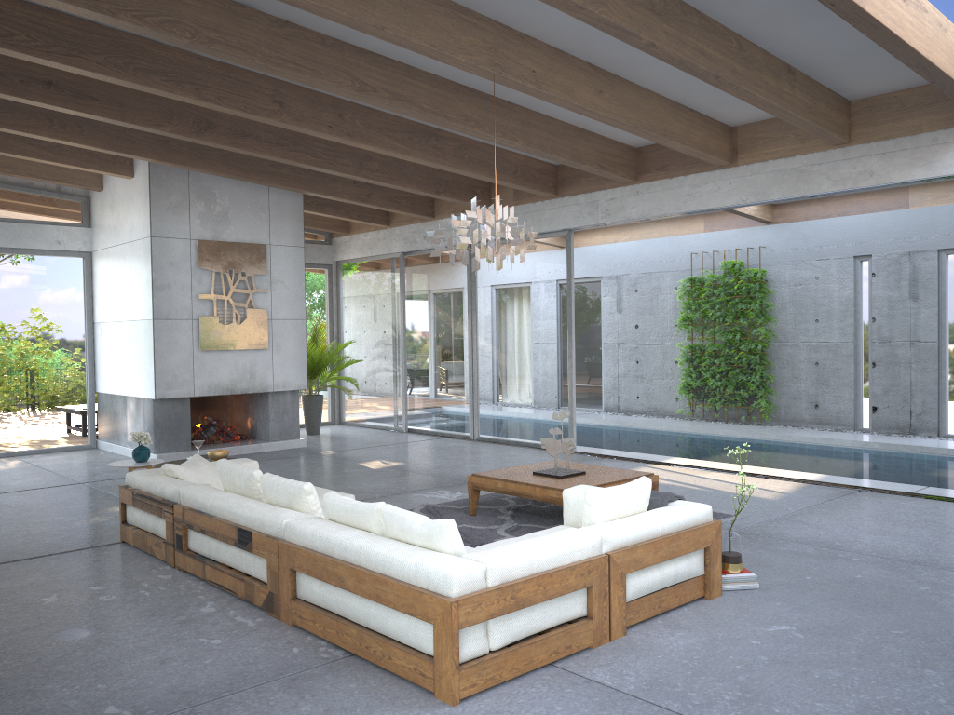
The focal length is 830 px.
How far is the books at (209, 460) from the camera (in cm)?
704.5
